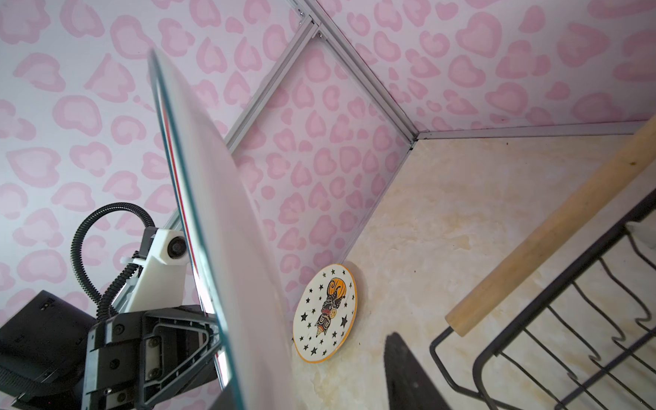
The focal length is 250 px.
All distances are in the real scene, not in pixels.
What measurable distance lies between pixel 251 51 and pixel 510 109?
0.550 metres

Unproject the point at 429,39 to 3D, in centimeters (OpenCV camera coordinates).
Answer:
(19.1, -29.1, 47.6)

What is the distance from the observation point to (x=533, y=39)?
14.42 inches

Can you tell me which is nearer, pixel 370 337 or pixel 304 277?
pixel 370 337

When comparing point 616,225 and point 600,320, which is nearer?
point 616,225

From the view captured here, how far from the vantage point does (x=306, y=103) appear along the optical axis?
63.5cm

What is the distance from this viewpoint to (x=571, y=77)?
14.78 inches

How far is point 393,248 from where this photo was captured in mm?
566

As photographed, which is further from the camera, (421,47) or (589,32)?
(421,47)

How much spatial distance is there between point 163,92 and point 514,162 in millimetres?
548

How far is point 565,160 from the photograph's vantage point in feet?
1.298

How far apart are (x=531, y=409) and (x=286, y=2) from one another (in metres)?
0.780

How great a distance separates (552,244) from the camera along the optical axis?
184mm

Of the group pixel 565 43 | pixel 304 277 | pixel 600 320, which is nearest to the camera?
pixel 600 320

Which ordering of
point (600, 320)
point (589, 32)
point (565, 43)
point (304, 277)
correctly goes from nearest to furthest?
point (600, 320)
point (589, 32)
point (565, 43)
point (304, 277)

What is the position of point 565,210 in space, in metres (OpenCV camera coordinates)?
(0.174, 0.003, 0.184)

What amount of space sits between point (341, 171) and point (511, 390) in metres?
0.538

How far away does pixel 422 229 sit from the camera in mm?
534

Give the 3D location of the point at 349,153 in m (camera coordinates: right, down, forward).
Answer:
(0.060, -0.135, 0.711)

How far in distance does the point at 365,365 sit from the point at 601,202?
0.425 meters

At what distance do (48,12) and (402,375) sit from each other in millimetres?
712

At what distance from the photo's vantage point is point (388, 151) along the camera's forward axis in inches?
29.99

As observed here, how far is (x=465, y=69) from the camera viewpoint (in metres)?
0.479
